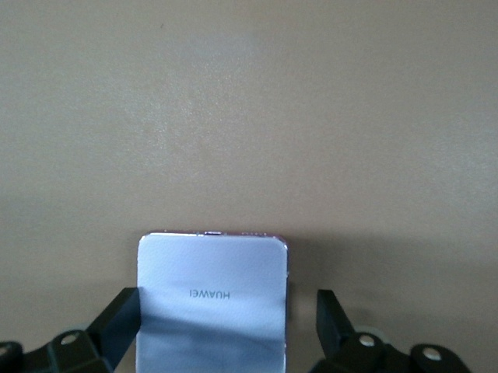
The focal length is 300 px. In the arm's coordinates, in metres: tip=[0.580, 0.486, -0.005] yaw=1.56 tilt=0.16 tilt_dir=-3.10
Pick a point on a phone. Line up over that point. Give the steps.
Phone: pixel (213, 287)
Spot straight below the gripper: (231, 297)
Error right in the image ≈ -0.007 m
Error up in the image ≈ 0.011 m
Image right, in the arm's axes = (cos(yaw), sin(yaw)) = (cos(1.56), sin(1.56)) = (0.011, 1.000)
Image up, in the arm's axes = (-sin(yaw), cos(yaw)) = (-1.000, 0.011)
Move = error right × image right + error up × image up = -0.007 × (0.011, 1.000) + 0.011 × (-1.000, 0.011) = (-0.011, -0.007) m
New position = tip + move = (0.580, 0.486) + (-0.011, -0.007) = (0.569, 0.479) m
Length of the move = √((-0.011)² + (-0.007)²) = 0.013 m
Already lined up (within 0.02 m)? 0.013 < 0.02, so yes
